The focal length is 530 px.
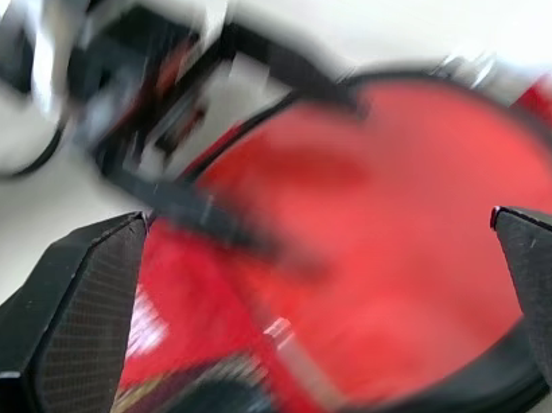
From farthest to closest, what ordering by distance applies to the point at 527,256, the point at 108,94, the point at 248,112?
the point at 248,112
the point at 108,94
the point at 527,256

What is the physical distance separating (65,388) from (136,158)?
0.512 ft

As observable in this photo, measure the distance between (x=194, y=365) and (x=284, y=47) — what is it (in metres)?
0.139

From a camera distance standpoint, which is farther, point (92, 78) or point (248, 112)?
point (248, 112)

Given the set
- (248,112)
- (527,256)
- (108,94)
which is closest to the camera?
(527,256)

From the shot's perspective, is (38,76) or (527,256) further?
(38,76)

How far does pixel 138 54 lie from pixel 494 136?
0.157 m

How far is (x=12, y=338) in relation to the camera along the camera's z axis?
0.061m

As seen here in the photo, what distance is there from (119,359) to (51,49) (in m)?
0.148

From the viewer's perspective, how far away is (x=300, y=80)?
239 mm

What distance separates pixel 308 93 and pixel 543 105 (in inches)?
4.46

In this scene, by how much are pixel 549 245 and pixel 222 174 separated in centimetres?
17.6

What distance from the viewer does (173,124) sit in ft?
0.762

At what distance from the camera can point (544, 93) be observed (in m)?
0.257

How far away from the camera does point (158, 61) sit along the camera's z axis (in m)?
0.202

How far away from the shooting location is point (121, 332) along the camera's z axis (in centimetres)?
8.9

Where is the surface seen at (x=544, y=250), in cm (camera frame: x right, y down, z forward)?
(4.4, 0.7, 8.7)

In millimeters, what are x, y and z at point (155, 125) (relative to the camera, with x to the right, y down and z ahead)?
(-51, -34, 222)

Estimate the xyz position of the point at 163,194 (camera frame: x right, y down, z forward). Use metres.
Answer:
(-0.044, -0.005, 0.205)

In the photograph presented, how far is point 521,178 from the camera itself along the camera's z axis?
220 mm

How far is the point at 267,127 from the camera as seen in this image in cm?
25.9

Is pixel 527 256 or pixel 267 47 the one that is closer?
pixel 527 256

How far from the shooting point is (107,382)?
0.080 m
